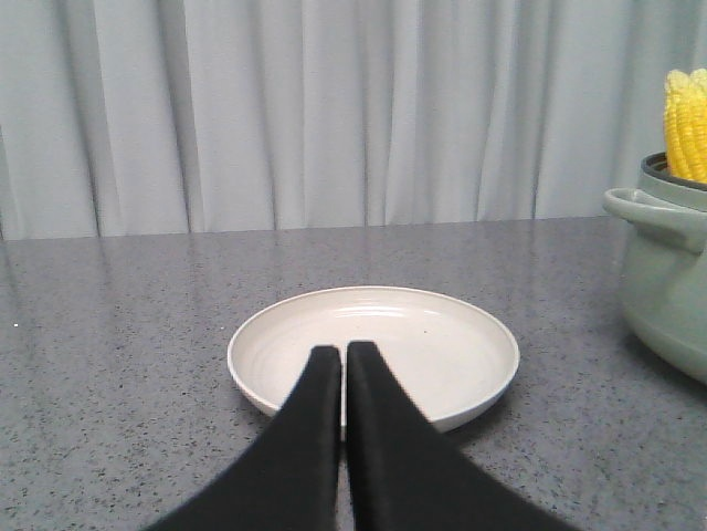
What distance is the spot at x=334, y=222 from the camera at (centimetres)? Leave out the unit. 78.5
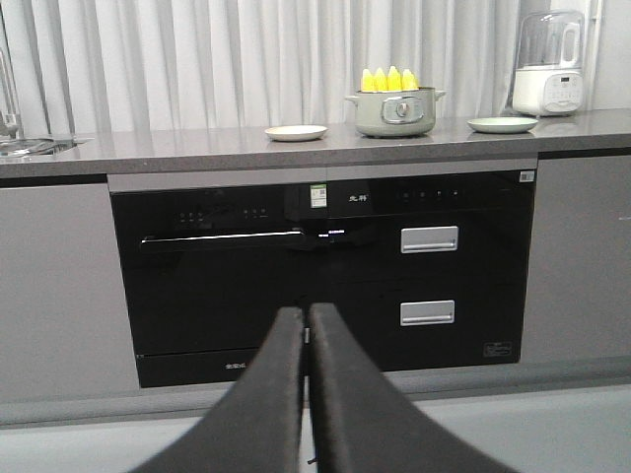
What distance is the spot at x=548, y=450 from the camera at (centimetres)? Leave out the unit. 133.7
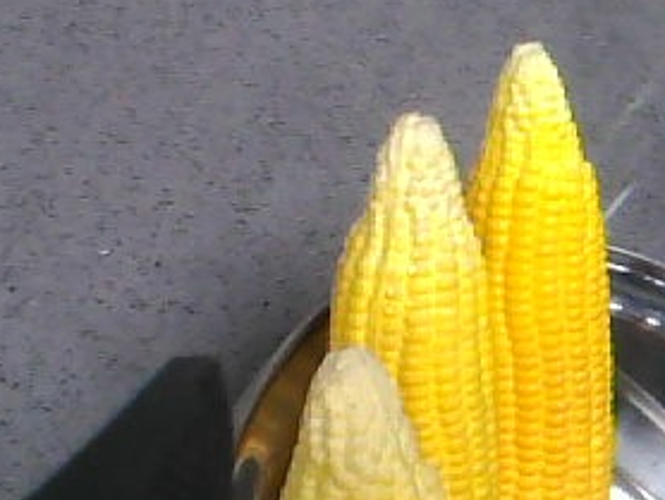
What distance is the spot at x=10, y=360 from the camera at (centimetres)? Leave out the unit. 45.6
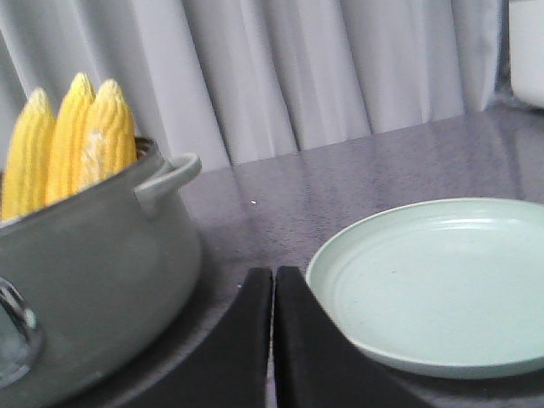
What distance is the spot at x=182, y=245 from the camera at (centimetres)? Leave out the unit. 36.3
